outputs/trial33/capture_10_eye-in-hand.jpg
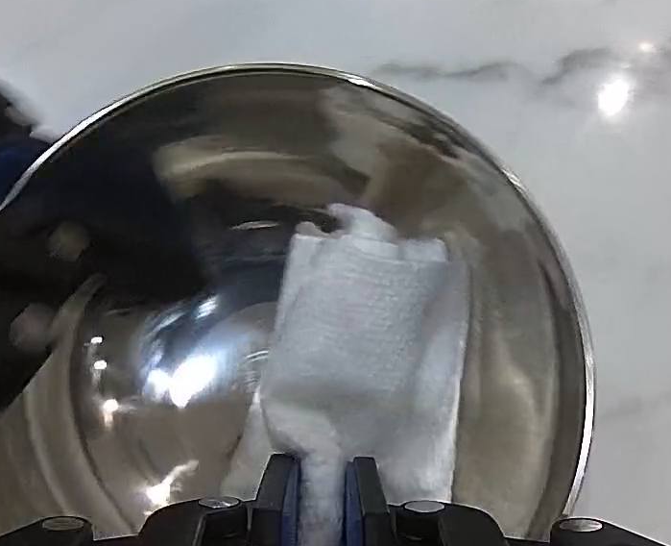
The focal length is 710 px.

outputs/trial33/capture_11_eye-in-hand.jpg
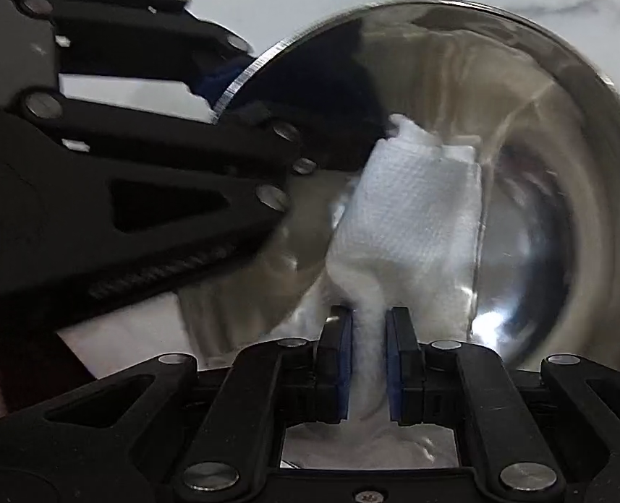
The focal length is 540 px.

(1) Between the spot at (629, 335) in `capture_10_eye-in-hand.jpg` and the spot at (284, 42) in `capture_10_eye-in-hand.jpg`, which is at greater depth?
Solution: the spot at (284, 42) in `capture_10_eye-in-hand.jpg`
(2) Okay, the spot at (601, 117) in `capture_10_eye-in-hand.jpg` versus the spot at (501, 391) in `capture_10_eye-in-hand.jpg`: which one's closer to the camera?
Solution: the spot at (501, 391) in `capture_10_eye-in-hand.jpg`
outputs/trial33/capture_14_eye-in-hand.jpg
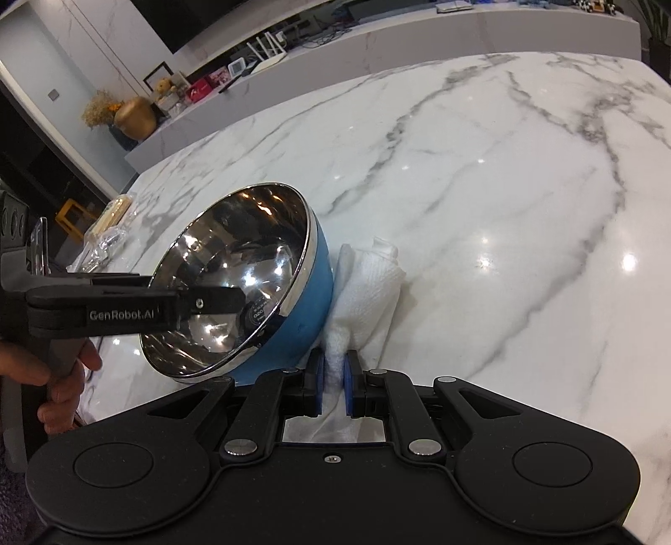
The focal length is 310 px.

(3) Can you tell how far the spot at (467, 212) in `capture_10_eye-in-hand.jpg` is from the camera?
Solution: 6.3 inches
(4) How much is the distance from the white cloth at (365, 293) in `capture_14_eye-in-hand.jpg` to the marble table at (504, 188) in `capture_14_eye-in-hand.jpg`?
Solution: 5.2 inches
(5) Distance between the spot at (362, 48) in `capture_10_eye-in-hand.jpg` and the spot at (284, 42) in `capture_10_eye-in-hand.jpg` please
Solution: 1.1 inches
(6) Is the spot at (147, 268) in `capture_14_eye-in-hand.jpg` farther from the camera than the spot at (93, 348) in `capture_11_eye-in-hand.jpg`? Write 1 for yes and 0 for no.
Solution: 1
